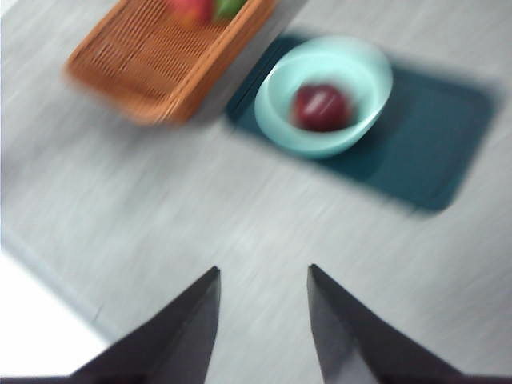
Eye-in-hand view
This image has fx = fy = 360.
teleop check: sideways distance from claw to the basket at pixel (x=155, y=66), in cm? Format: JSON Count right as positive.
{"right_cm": -14.6}
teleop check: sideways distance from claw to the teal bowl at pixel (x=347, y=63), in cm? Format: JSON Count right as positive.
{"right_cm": 8.7}
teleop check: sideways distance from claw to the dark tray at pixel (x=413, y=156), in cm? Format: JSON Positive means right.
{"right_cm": 14.8}
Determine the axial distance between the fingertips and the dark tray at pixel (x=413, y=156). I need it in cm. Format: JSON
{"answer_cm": 24.1}
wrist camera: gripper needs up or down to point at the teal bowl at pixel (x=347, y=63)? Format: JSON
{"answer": "up"}
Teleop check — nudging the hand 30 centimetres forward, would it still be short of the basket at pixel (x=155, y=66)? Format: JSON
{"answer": true}
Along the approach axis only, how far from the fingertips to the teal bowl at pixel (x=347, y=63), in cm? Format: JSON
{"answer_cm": 29.0}
